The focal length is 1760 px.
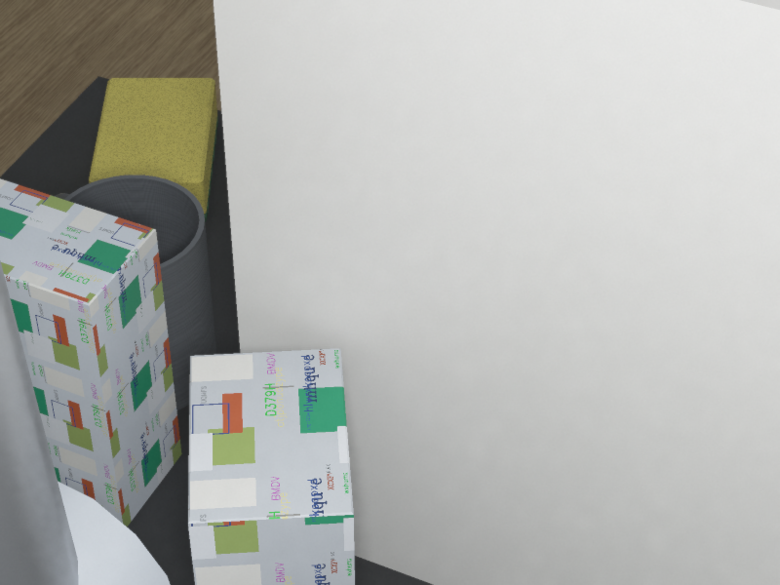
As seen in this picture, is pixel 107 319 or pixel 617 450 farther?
pixel 107 319

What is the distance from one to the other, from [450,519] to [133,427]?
0.17 m

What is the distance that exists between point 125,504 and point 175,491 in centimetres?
3.8

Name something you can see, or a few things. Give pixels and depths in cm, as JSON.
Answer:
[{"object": "box", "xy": [270, 470], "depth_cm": 77.1}]

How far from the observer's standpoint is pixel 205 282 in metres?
0.98

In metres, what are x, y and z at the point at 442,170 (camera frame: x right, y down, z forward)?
(0.022, -0.051, 0.734)

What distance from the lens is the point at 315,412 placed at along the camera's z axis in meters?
0.80

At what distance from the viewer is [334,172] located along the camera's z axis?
761 mm

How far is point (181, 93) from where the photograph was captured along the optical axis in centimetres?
117.6

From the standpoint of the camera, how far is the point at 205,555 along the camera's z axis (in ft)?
2.51

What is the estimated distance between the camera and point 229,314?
1071mm

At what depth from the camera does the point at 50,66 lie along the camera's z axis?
2.49 metres

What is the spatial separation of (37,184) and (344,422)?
0.45 meters

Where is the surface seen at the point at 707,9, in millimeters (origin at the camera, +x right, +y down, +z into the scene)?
(113, -101, 630)

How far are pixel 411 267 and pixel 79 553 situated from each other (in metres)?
0.19

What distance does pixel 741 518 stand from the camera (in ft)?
2.59

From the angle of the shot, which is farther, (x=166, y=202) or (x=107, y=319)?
(x=166, y=202)

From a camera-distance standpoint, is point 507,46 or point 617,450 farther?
point 617,450
